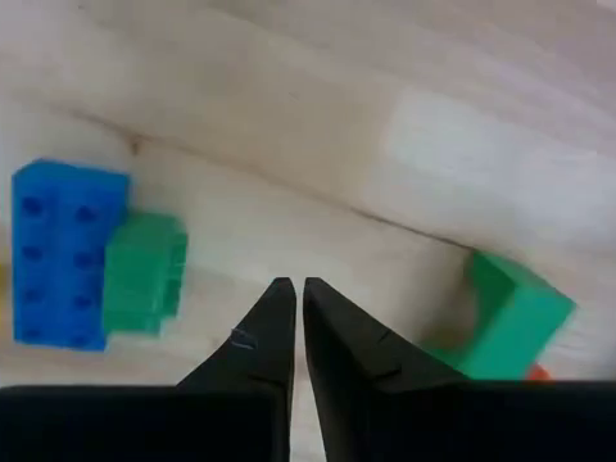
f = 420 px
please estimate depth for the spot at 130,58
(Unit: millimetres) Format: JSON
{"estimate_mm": 128}
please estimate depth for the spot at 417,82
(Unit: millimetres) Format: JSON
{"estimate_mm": 149}
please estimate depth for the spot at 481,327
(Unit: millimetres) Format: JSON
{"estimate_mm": 171}
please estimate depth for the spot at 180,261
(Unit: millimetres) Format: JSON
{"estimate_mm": 144}
